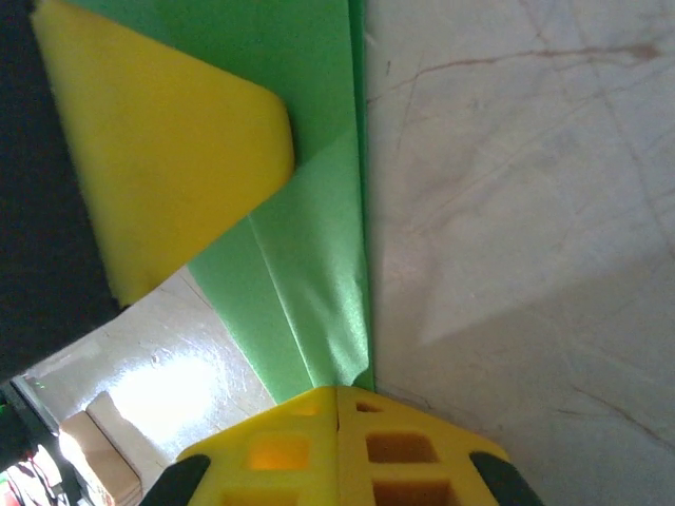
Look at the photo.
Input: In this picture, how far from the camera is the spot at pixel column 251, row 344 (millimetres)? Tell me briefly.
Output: The camera is 107 mm from the spot at pixel column 251, row 344.
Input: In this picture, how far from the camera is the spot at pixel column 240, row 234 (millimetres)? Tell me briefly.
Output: The camera is 94 mm from the spot at pixel column 240, row 234.
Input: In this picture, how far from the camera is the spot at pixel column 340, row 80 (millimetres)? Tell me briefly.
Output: The camera is 66 mm from the spot at pixel column 340, row 80.
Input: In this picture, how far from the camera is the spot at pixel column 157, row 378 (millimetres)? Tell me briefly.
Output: The camera is 157 mm from the spot at pixel column 157, row 378.
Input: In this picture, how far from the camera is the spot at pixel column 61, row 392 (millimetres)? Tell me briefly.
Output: The camera is 267 mm from the spot at pixel column 61, row 392.
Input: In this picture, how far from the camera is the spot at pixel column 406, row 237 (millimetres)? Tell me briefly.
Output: The camera is 69 mm from the spot at pixel column 406, row 237.
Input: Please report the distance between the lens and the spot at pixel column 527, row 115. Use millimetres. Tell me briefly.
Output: 52 mm or so.
